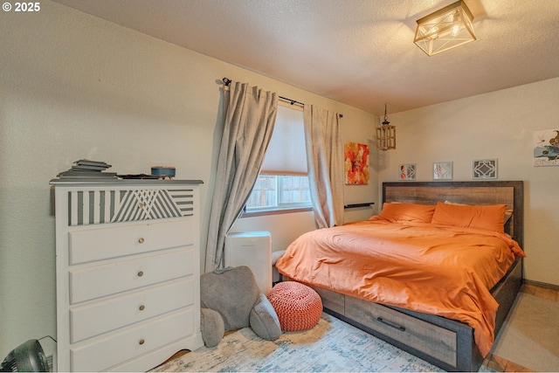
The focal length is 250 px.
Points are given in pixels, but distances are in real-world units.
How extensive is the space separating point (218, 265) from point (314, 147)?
6.19ft

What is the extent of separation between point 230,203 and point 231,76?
4.24ft

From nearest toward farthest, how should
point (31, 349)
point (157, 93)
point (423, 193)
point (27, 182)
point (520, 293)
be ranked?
point (31, 349) < point (27, 182) < point (157, 93) < point (520, 293) < point (423, 193)

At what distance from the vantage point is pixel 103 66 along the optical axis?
188 cm

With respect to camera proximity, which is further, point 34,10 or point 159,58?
point 159,58

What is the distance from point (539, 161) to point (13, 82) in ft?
16.2

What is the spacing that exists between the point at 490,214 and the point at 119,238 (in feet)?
12.0

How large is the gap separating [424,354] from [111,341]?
1.99 meters

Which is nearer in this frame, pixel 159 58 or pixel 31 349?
pixel 31 349

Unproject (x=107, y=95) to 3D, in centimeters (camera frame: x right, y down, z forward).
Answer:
(-130, -69, 190)

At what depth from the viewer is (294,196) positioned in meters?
3.33

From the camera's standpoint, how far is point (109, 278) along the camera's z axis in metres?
1.47

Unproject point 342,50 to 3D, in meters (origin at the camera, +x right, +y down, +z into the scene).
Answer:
(0.57, -1.23, 2.26)

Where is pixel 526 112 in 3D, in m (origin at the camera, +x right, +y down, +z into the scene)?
(3.00, -0.90, 3.05)

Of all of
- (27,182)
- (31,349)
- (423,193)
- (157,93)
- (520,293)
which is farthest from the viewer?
(423,193)

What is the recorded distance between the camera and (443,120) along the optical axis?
3.72 meters

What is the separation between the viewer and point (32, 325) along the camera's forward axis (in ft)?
5.34

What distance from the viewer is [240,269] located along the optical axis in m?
2.22

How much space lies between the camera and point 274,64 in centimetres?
254

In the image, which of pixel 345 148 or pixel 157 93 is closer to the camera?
pixel 157 93

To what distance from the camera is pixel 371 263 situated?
2.03 metres

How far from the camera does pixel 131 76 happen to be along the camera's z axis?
1999 millimetres

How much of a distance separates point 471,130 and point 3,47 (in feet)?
15.6
